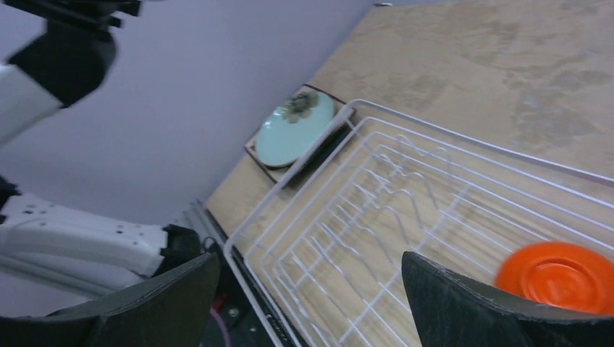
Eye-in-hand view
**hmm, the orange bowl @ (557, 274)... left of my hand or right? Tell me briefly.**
Hmm, right.

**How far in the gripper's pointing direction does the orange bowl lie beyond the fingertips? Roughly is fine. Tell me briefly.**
5 cm along the approach axis.

